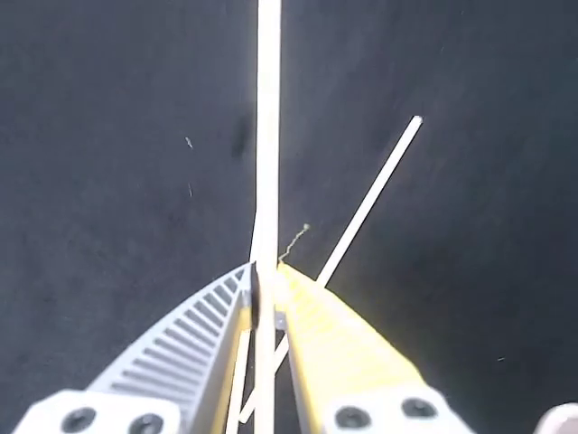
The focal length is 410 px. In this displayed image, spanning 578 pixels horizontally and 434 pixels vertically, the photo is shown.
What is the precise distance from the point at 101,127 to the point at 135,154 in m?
0.025

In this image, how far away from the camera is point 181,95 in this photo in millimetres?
240

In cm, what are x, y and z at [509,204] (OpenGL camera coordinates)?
(13.2, 0.4, -23.7)

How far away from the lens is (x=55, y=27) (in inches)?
9.59

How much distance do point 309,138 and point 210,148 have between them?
0.057 m

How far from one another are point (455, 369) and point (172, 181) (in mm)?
192

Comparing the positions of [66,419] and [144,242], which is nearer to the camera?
[66,419]

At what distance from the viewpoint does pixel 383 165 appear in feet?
0.779

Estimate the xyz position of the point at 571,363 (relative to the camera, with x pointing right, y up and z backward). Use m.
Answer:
(0.166, -0.086, -0.232)

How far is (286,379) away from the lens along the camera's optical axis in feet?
0.735

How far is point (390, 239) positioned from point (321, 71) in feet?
0.345

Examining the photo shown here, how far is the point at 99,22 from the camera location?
0.243 m

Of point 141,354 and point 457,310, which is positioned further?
point 457,310

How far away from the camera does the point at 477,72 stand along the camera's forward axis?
0.242 meters

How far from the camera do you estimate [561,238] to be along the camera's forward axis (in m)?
0.236

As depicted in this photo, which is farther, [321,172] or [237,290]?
[321,172]

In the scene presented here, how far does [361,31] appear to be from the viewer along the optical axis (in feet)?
0.796
